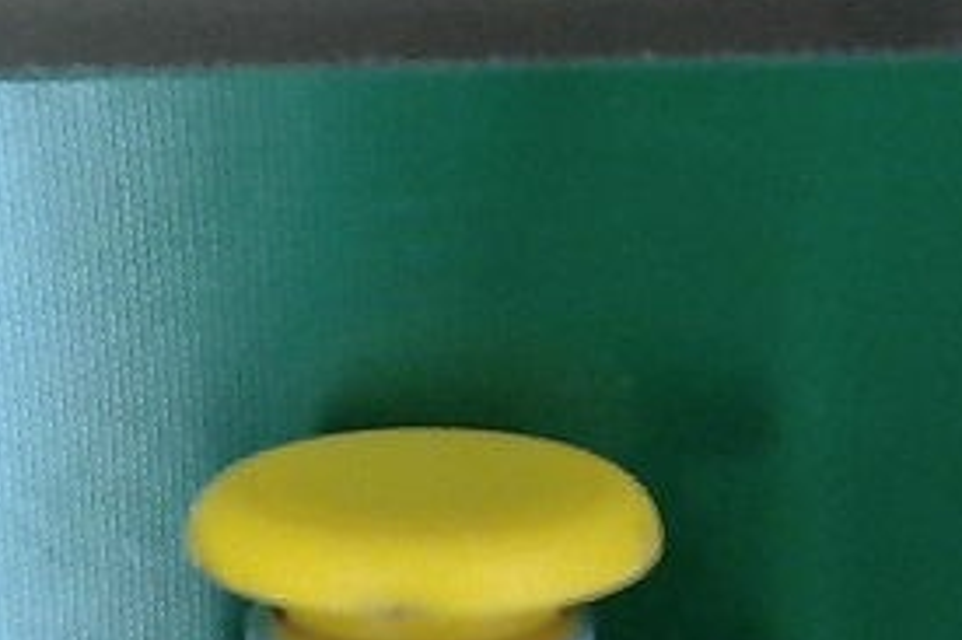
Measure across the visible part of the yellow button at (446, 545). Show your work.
Actual span ~ 4.0 cm
Endpoints: (190, 545), (659, 545)
Span in the image = 659 - 190 = 469 px
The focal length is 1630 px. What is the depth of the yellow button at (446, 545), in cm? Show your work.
Distance = focal length * actual span / span in the image = 1630 * 4.0 / 469 = 13.9 cm
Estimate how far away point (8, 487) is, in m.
0.161
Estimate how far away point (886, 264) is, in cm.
15.0
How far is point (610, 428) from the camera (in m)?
0.155
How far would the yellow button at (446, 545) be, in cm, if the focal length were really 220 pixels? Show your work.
Distance = focal length * actual span / span in the image = 220 * 4.0 / 469 = 1.9 cm
